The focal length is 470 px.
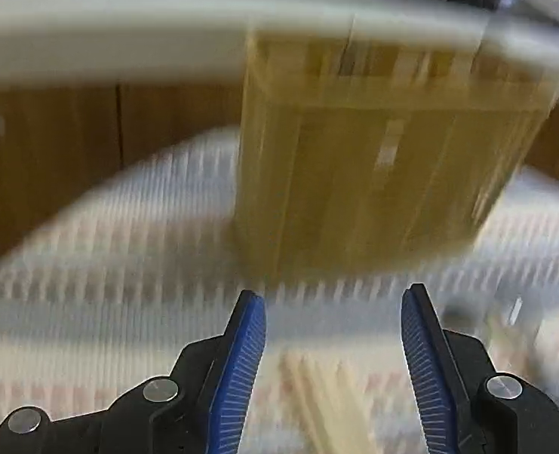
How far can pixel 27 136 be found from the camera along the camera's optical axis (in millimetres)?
370

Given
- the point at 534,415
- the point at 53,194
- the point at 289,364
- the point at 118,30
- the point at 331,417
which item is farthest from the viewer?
the point at 53,194

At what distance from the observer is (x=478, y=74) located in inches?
11.24

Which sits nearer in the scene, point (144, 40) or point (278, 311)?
point (278, 311)

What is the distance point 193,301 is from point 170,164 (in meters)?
0.133

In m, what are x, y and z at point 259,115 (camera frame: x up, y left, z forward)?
(0.056, 0.010, 0.229)

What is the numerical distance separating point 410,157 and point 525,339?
0.158 metres

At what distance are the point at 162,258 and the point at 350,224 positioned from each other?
0.410 feet

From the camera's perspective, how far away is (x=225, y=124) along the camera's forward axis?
420mm

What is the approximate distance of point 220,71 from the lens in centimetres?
36.4

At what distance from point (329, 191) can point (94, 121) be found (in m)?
0.240

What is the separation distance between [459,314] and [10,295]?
0.977 ft

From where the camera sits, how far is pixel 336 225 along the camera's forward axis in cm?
28.0

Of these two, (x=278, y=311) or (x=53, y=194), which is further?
(x=53, y=194)

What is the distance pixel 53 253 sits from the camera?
290 millimetres

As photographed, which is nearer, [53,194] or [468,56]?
[468,56]

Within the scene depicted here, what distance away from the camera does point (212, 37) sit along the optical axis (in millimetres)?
338

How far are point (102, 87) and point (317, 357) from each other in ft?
0.896

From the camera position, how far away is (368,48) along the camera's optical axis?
26.9cm

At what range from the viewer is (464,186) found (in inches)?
11.26

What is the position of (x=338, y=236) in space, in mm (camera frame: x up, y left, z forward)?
(-6, -36, 287)

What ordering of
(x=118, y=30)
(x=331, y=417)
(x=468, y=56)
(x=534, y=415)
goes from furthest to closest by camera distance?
(x=118, y=30)
(x=468, y=56)
(x=331, y=417)
(x=534, y=415)

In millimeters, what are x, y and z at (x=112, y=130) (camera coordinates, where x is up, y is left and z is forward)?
(84, 152, 393)
